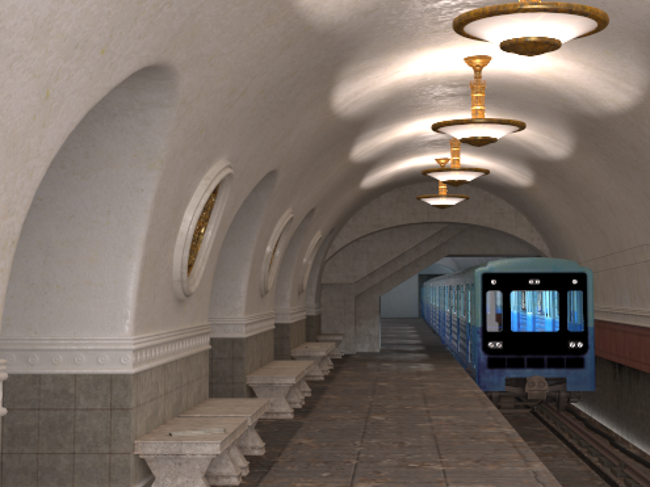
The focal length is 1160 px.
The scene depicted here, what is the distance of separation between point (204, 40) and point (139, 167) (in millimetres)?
1268

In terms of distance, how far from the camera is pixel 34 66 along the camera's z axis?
4.95 meters

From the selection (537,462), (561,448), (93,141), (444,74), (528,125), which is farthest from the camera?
(561,448)

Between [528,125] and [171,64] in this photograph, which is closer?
[171,64]

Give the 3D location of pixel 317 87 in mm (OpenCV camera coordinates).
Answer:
(-74, -1469, 10885)

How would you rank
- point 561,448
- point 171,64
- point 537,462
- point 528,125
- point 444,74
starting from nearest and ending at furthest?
point 171,64 → point 537,462 → point 444,74 → point 528,125 → point 561,448

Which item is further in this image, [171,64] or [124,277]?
[124,277]

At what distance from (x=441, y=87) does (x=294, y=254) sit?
21.9 ft

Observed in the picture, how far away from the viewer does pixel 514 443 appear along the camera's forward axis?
38.8 ft

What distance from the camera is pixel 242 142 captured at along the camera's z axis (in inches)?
397

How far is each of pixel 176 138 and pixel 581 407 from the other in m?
18.3

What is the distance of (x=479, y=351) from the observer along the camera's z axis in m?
21.1

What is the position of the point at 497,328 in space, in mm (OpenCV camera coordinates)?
(3120, 1541, 21121)

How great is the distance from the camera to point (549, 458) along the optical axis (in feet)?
61.1

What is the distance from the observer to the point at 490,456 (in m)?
10.9

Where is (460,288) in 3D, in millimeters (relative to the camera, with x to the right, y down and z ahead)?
(3034, 995, 26102)

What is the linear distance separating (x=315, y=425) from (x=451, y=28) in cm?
505

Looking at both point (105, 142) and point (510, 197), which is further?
point (510, 197)

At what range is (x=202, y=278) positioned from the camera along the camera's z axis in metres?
10.9

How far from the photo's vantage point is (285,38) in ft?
27.9

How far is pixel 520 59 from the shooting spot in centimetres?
1226

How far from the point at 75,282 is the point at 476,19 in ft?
10.9

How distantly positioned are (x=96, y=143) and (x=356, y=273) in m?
20.0
